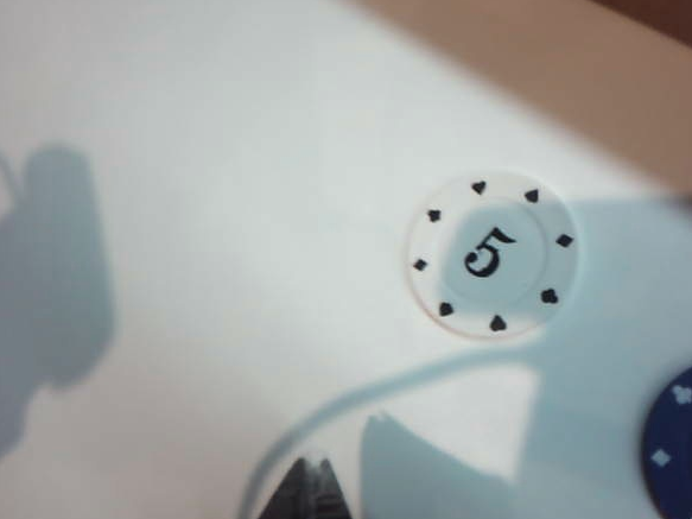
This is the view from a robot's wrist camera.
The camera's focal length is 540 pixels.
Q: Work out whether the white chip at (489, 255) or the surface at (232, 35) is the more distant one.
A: the surface at (232, 35)
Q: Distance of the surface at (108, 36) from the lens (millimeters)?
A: 198 mm
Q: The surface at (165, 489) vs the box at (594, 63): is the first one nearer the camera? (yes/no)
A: no
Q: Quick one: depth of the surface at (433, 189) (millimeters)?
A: 133 mm
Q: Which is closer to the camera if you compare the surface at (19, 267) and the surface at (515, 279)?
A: the surface at (515, 279)
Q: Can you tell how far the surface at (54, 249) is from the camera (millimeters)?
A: 190 mm
